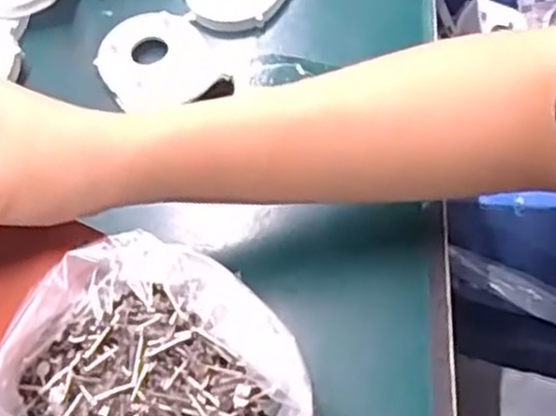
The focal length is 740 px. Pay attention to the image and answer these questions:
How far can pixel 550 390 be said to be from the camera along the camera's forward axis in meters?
0.542

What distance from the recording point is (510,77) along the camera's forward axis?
0.327 m

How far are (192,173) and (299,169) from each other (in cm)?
4.7

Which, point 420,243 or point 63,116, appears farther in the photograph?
point 420,243

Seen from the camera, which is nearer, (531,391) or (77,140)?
(77,140)

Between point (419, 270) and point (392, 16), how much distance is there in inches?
6.82

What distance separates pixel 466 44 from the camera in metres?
0.339

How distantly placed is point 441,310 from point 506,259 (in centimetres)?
28.3

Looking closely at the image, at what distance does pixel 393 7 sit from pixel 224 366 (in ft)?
0.926

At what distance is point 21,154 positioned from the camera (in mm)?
287

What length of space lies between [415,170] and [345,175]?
1.27 inches

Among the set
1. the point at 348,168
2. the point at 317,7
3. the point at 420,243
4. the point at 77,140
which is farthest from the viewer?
the point at 317,7

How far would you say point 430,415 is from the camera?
34.9 centimetres

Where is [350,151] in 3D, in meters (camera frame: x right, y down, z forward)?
(0.032, -0.025, 0.323)

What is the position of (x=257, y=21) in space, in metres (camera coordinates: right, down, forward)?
(-0.013, -0.117, 0.455)

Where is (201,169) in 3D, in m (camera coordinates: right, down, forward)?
(-0.033, -0.017, 0.314)

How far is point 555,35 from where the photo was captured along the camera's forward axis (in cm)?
33.6

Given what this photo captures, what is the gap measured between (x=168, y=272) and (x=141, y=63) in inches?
7.53

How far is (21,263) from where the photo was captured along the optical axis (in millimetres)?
315

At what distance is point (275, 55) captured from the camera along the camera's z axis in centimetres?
44.8

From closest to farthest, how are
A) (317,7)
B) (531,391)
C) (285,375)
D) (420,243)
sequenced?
(285,375), (420,243), (317,7), (531,391)

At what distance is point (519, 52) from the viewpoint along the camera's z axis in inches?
13.14

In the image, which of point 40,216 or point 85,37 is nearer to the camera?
point 40,216
